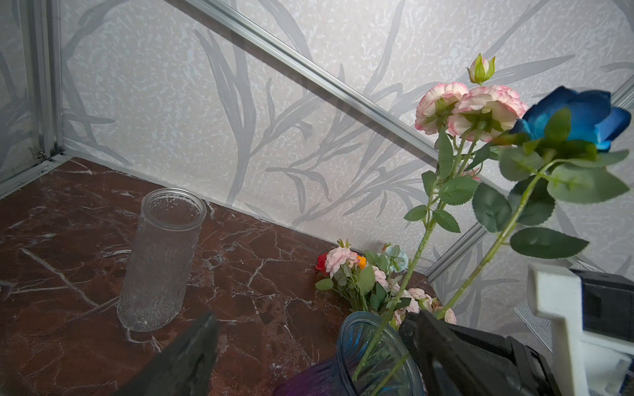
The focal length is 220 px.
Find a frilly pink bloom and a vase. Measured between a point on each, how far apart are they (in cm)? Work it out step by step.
Frilly pink bloom: at (340, 254), depth ≈ 53.4 cm
Vase: at (172, 211), depth ≈ 27.8 cm
Difference in the image plane ≈ 26.3 cm
Depth difference = 53.4 - 27.8 = 25.6 cm
Straight-line distance = √(difference in the image plane² + depth difference²) = √(26.3² + 25.6²) = 36.7 cm
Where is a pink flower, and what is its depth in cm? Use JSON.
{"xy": [489, 109], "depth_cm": 25.5}
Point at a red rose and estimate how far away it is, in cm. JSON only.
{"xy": [320, 267], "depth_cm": 58.9}
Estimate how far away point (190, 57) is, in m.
0.455
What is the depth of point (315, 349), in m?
0.436
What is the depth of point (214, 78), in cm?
48.0
